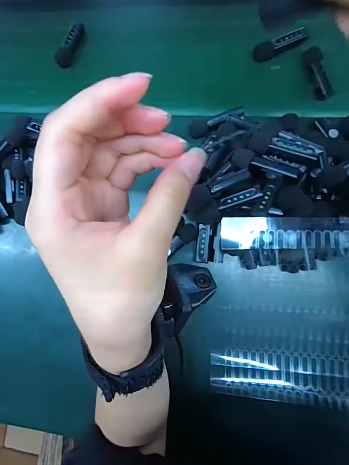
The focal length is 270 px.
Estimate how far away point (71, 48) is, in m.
0.37
